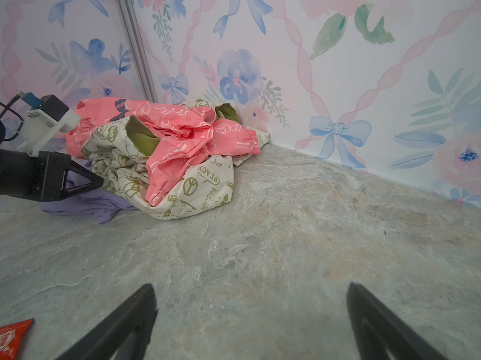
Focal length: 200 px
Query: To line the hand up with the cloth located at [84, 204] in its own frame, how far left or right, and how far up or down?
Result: 30.9 cm left; 12.2 cm down
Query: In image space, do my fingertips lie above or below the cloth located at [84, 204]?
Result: below
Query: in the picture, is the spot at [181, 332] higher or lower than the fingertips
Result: lower
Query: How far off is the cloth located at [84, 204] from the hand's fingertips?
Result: about 42.2 cm
